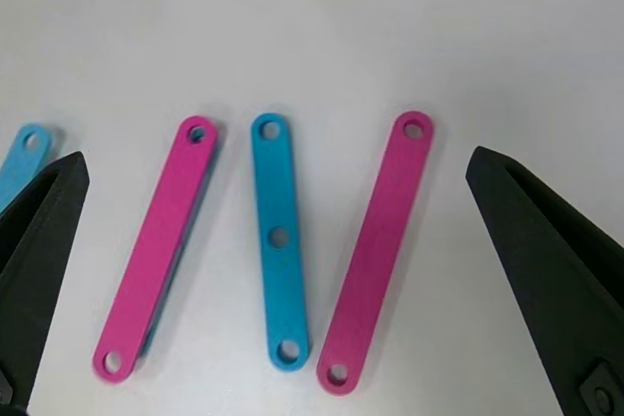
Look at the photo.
I'm wondering whether the blue strip @ x=284, y=298 is less wide than 4 centimeters. (yes/no)
Answer:
Yes
What is the depth value of the blue strip @ x=284, y=298, in cm?
Answer:
21.7 centimeters
How much length does the blue strip @ x=284, y=298 have, in cm?
Answer:
11.6 centimeters
